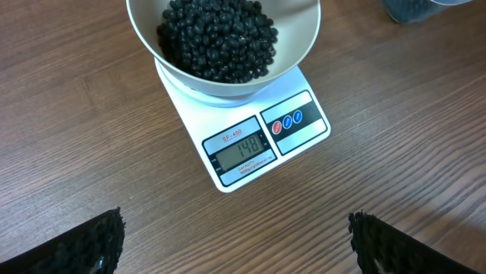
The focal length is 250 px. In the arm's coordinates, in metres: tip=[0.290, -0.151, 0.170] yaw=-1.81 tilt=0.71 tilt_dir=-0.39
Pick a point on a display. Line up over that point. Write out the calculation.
Display: at (248, 147)
Spot straight below the gripper: (222, 207)
Gap right in the picture ≈ 0.026 m
Gap up in the picture ≈ 0.065 m
Picture right, in the arm's axes = (cos(yaw), sin(yaw)) = (cos(-1.81), sin(-1.81)) = (-0.237, -0.972)
Picture up, in the arm's axes = (-sin(yaw), cos(yaw)) = (0.972, -0.237)
Move = gap right × picture right + gap up × picture up = 0.026 × (-0.237, -0.972) + 0.065 × (0.972, -0.237) = (0.057, -0.041) m
Target = tip + move = (0.290, -0.151) + (0.057, -0.041) = (0.347, -0.192) m
Length of the move = √(0.057² + (-0.041)²) = 0.070 m
Lined up already (within 0.02 m)? 0.070 ≥ 0.02, so no
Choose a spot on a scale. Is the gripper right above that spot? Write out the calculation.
Scale: at (252, 130)
Spot straight below the gripper: (222, 207)
Gap right in the picture ≈ 0.030 m
Gap up in the picture ≈ 0.084 m
Picture right, in the arm's axes = (cos(yaw), sin(yaw)) = (cos(-1.81), sin(-1.81)) = (-0.237, -0.972)
Picture up, in the arm's axes = (-sin(yaw), cos(yaw)) = (0.972, -0.237)
Move = gap right × picture right + gap up × picture up = 0.030 × (-0.237, -0.972) + 0.084 × (0.972, -0.237) = (0.075, -0.049) m
Target = tip + move = (0.290, -0.151) + (0.075, -0.049) = (0.365, -0.200) m
Length of the move = √(0.075² + (-0.049)²) = 0.090 m
Lined up (within 0.02 m)? 0.090 ≥ 0.02, so no
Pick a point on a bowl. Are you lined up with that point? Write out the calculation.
Bowl: at (294, 14)
Spot straight below the gripper: (222, 207)
Gap right in the picture ≈ 0.067 m
Gap up in the picture ≈ 0.197 m
Picture right, in the arm's axes = (cos(yaw), sin(yaw)) = (cos(-1.81), sin(-1.81)) = (-0.237, -0.972)
Picture up, in the arm's axes = (-sin(yaw), cos(yaw)) = (0.972, -0.237)
Move = gap right × picture right + gap up × picture up = 0.067 × (-0.237, -0.972) + 0.197 × (0.972, -0.237) = (0.176, -0.112) m
Target = tip + move = (0.290, -0.151) + (0.176, -0.112) = (0.466, -0.263) m
Length of the move = √(0.176² + (-0.112)²) = 0.209 m
Lined up (within 0.02 m)? 0.209 ≥ 0.02, so no
